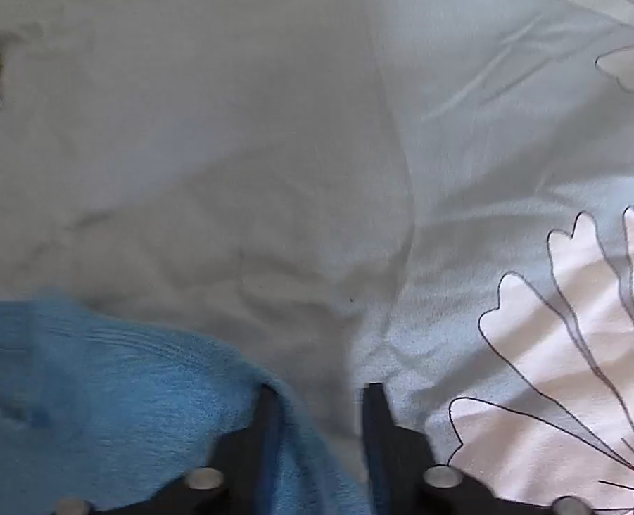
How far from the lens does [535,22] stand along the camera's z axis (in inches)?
8.55

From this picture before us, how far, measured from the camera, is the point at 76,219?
24.9 centimetres

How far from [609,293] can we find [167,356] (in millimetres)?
191

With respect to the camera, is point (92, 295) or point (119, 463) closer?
point (119, 463)

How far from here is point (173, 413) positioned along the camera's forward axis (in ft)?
0.513

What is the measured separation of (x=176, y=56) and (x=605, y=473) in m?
0.349

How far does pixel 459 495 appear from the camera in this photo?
67mm

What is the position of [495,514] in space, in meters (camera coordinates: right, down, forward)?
(0.031, 0.044, 0.061)

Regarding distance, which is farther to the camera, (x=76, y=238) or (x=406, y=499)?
(x=76, y=238)

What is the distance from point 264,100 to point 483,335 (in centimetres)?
17.3

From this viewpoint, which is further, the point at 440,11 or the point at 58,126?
the point at 58,126

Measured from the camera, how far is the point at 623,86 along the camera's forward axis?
19.0 centimetres

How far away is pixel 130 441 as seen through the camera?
0.522 feet

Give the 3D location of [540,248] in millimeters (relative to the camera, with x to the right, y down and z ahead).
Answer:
(100, -5, 176)

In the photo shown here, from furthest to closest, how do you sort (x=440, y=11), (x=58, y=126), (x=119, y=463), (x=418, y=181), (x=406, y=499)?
(x=58, y=126) > (x=440, y=11) > (x=418, y=181) > (x=119, y=463) > (x=406, y=499)

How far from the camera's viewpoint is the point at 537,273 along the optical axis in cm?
17.3

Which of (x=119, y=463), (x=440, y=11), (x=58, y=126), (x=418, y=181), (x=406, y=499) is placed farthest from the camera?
(x=58, y=126)

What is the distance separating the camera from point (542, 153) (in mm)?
190

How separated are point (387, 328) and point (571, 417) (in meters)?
0.090

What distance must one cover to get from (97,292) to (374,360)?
16.0 cm

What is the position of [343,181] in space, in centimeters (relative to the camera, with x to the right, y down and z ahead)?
(1.3, -3.7, 21.0)

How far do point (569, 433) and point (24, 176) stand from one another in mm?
388

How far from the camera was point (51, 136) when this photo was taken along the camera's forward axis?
28.7 cm
